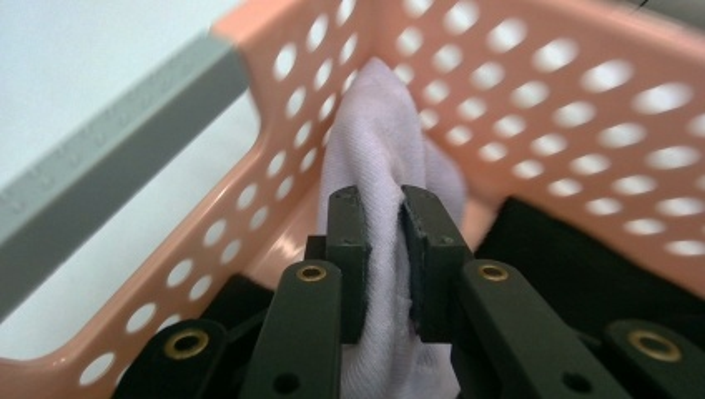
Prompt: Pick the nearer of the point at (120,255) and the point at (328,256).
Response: the point at (328,256)

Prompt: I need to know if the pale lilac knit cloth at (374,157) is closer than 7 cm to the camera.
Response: no

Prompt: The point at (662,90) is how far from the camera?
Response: 9.6 cm

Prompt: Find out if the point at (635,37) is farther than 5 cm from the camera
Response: yes

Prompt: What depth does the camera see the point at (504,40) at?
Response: 11.0 cm

